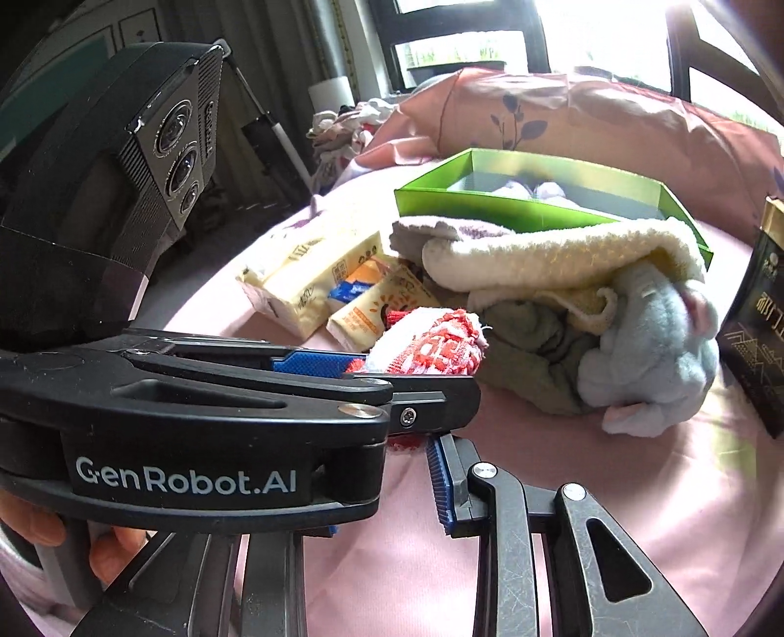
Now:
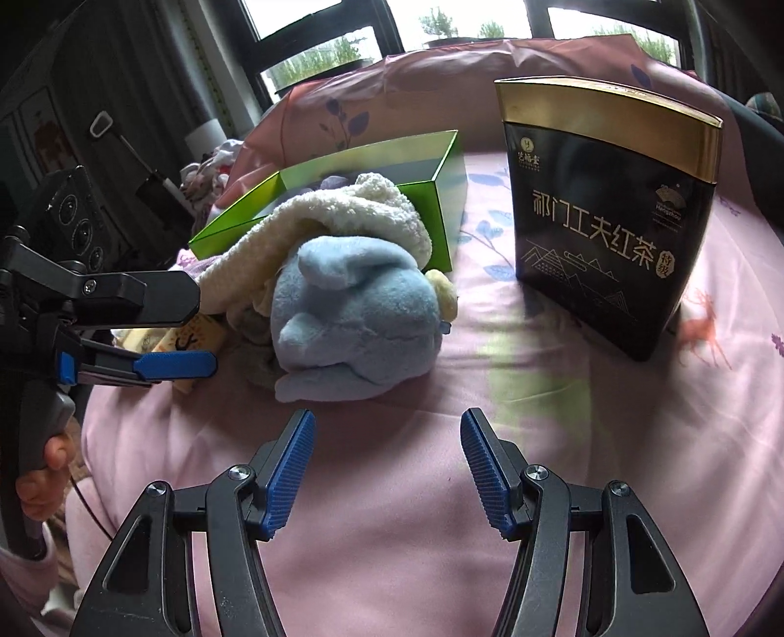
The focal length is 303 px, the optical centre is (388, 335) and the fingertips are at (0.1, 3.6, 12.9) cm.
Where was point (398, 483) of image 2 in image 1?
[667, 514]
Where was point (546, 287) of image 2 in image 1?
[734, 364]
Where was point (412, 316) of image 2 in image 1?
[711, 371]
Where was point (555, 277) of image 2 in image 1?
[746, 359]
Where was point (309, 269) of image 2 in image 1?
[707, 313]
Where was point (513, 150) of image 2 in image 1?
[760, 256]
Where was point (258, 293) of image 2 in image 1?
[568, 296]
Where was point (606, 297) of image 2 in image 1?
[775, 388]
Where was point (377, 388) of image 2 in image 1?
[663, 429]
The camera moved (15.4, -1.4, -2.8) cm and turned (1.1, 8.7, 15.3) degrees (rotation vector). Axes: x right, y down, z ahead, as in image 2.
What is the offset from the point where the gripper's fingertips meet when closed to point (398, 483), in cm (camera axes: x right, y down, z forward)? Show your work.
In image 1: (667, 514)
Lens distortion: too large to triangulate
Estimated depth ≈ 14.0 cm
Right of the camera ≈ 0.5 cm
Down from the camera ≈ 7.4 cm
From the fingertips = (right, down, depth) − fingertips = (0.5, 7.4, 14.0) − (0.1, 3.6, 12.9) = (0.4, 3.8, 1.1) cm
Between the fingers? no
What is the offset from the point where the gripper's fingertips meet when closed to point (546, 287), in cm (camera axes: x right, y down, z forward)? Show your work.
In image 1: (734, 364)
Lens distortion: too large to triangulate
Estimated depth ≈ 18.9 cm
Right of the camera ≈ 11.0 cm
Down from the camera ≈ -3.3 cm
From the fingertips = (right, down, depth) − fingertips = (11.0, -3.3, 18.9) − (0.1, 3.6, 12.9) = (10.9, -6.9, 6.0) cm
Between the fingers? no
